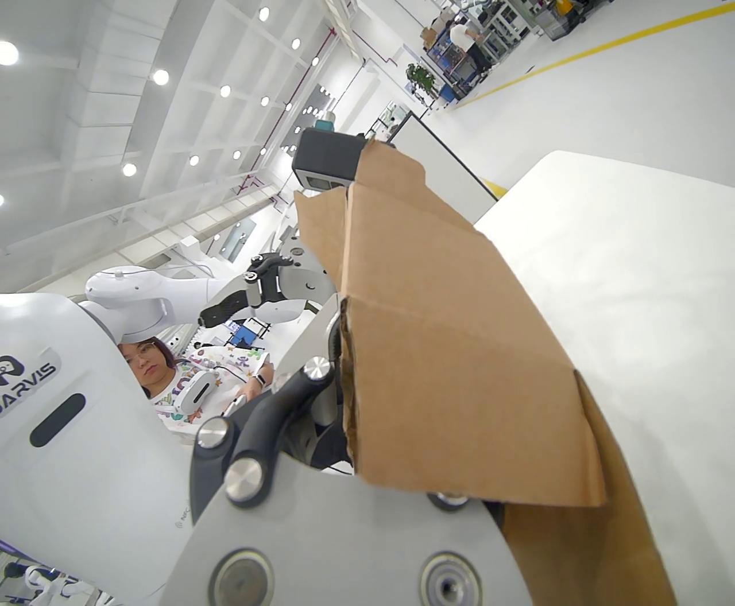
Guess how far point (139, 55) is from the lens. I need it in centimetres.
340.8 cm from the camera.
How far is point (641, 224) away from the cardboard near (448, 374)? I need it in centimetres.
I get 36.9 cm.
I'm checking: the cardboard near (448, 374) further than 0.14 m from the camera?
No.
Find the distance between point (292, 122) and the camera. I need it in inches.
About 249.0 in from the camera.
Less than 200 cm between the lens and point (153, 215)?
No.
